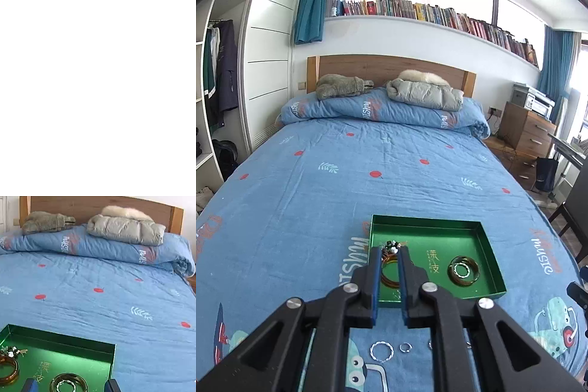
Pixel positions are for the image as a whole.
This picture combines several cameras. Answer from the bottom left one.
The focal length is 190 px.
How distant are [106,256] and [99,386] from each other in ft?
3.408

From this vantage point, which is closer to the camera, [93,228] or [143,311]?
[143,311]

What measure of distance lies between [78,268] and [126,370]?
75.0cm

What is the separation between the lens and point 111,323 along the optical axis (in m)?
0.592

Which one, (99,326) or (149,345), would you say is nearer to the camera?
(149,345)

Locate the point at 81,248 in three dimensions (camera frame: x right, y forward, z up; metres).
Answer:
(-0.106, 1.287, 0.324)

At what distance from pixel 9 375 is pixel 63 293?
17.80 inches

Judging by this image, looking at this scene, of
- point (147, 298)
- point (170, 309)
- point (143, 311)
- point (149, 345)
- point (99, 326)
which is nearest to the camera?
point (149, 345)

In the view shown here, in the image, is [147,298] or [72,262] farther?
[72,262]

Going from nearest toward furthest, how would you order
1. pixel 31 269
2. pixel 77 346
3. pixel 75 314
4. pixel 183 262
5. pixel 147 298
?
pixel 77 346, pixel 75 314, pixel 147 298, pixel 31 269, pixel 183 262

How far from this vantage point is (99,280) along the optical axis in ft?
3.010

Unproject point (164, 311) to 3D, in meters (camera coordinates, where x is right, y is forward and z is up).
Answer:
(0.270, 0.726, -0.060)

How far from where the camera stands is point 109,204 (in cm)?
158.4

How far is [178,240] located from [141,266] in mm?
469

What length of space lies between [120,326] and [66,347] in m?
0.205

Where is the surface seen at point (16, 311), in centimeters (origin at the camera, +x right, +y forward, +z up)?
(-27.4, 58.6, -5.3)

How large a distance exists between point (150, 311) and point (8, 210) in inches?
73.64

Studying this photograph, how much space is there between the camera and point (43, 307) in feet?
2.052

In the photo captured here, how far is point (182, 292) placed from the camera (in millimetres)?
990

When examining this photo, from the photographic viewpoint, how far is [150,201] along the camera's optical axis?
1.518 metres

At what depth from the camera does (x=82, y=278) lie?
914mm

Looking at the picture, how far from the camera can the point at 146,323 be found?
62.3 cm

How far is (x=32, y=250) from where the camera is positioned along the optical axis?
134.7 cm
